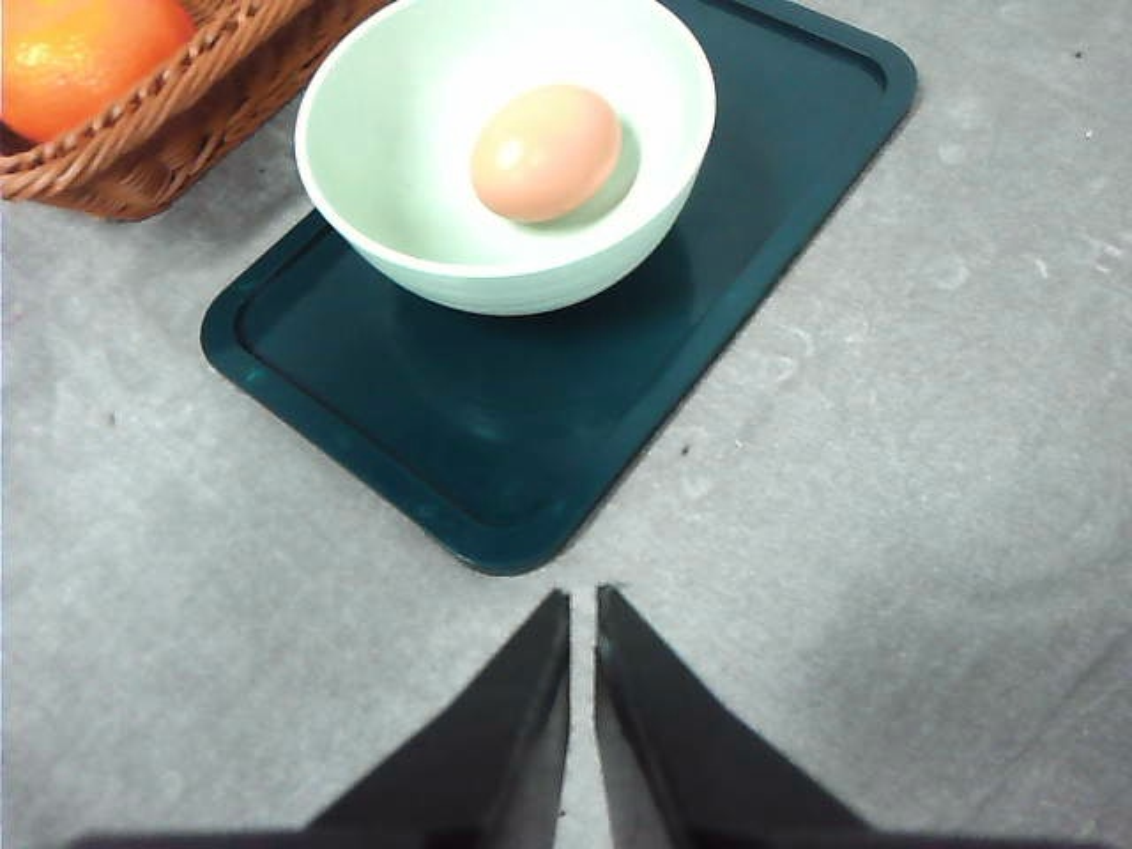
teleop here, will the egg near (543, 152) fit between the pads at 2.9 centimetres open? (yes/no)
no
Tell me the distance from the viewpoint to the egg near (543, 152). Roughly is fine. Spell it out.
twenty-seven centimetres
